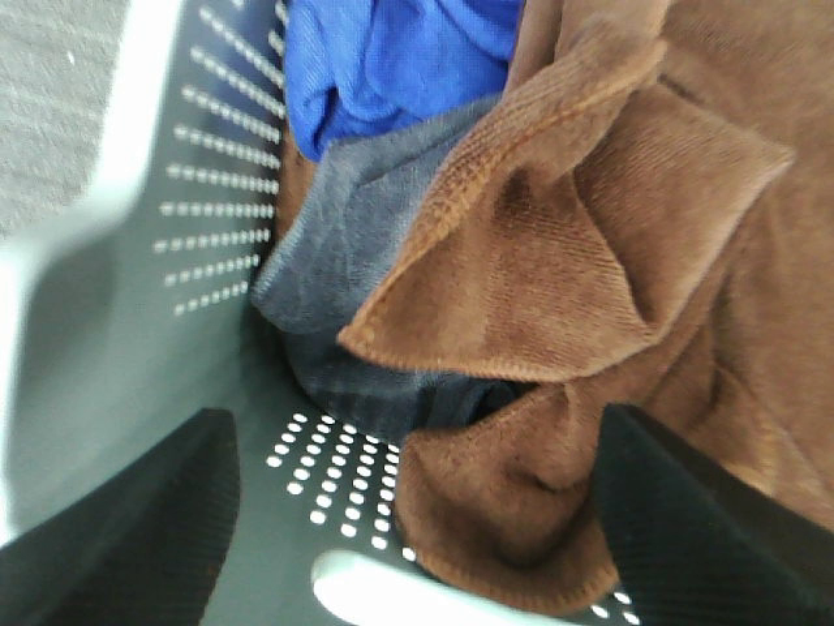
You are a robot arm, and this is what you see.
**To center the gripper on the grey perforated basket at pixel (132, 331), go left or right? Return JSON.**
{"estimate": "left"}

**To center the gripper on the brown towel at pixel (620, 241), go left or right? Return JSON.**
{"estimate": "right"}

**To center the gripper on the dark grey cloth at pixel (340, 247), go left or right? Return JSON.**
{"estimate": "left"}

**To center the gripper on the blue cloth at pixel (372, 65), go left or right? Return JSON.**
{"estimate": "left"}

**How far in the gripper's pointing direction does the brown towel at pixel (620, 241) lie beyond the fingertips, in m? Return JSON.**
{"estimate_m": 0.059}

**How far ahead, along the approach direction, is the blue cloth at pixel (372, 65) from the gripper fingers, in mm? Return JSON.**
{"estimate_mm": 117}

